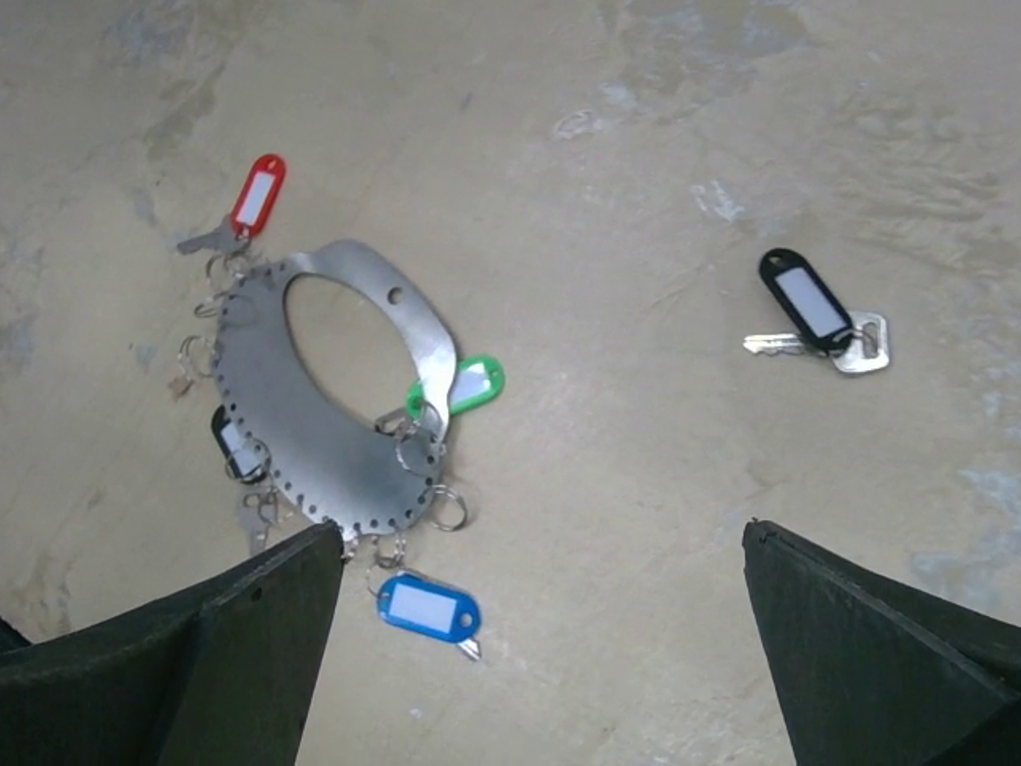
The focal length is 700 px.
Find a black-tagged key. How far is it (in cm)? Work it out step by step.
Pixel: (800, 291)
Endpoints: (766, 252), (844, 350)
Apparent size = sqrt((844 - 766)^2 + (350 - 252)^2) = 125 px
True size ≈ 4.9 cm
Depth = focal length * true size / apparent size = 700 * 4.9 / 125 = 27.4 cm
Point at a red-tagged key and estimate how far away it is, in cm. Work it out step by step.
Pixel: (254, 203)
Endpoints: (240, 235), (276, 154)
Apparent size = sqrt((276 - 240)^2 + (235 - 154)^2) = 89 px
True size ≈ 4.9 cm
Depth = focal length * true size / apparent size = 700 * 4.9 / 89 = 38.5 cm
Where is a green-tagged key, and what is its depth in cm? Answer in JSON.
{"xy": [480, 375], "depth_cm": 31.7}
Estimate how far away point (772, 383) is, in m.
0.277
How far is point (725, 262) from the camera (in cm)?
29.0
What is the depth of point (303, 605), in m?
0.122
